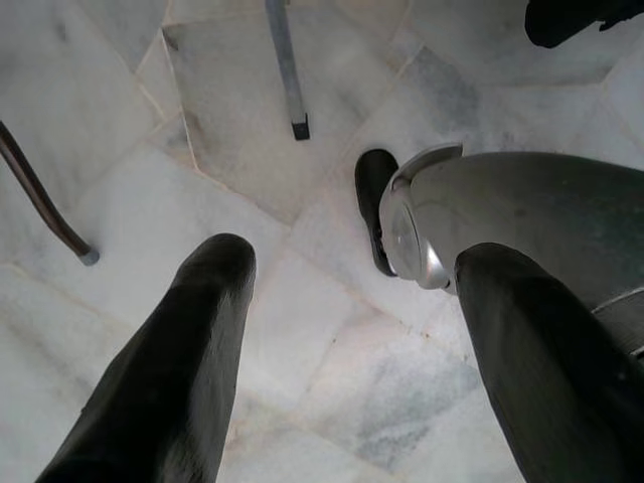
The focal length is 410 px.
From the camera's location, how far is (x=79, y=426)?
0.056 meters

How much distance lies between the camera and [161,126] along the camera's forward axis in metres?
0.600

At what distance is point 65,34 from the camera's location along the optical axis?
1.897 feet

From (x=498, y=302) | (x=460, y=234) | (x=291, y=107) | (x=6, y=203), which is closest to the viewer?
(x=498, y=302)

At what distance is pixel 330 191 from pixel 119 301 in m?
0.379

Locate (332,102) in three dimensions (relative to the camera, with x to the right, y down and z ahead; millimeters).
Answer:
(8, -201, 591)

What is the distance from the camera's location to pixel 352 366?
0.662m

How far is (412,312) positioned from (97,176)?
1.723ft

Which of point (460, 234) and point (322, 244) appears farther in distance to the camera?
point (322, 244)

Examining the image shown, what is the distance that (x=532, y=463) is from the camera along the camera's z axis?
0.072 meters

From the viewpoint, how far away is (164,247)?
0.634 meters

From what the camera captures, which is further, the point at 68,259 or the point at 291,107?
the point at 68,259

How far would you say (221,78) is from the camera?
587 millimetres

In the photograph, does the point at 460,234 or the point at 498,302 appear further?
the point at 460,234

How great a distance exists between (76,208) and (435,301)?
571 mm

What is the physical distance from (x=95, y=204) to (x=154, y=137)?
0.462ft

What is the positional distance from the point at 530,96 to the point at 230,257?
0.629m

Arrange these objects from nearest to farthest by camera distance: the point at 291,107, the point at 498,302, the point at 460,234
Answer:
the point at 498,302, the point at 460,234, the point at 291,107

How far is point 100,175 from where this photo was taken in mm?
614

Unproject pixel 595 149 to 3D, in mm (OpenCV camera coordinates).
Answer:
(398, -137, 606)

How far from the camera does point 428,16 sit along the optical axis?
22.43 inches

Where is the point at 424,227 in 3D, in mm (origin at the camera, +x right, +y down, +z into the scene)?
(63, -9, 265)

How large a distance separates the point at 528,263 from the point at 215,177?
576 mm
